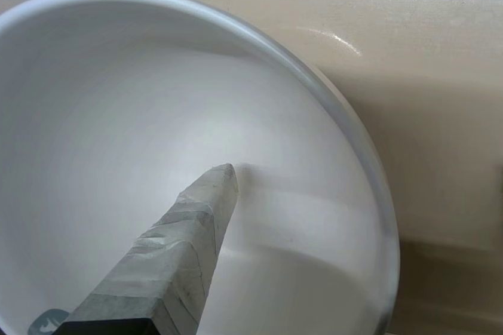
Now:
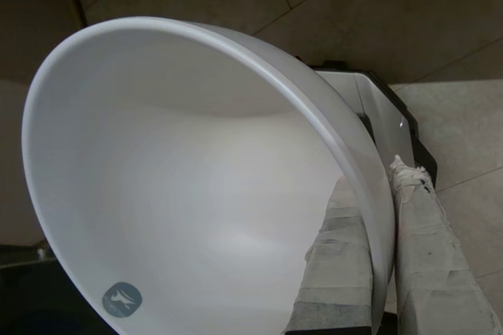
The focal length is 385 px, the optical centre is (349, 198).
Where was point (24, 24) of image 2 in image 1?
out of view
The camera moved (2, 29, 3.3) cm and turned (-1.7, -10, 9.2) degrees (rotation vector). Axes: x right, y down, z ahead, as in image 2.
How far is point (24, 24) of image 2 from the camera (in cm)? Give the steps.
Same point in image 1: out of view, so can't triangulate
Depth by eye ≈ 104.6 cm
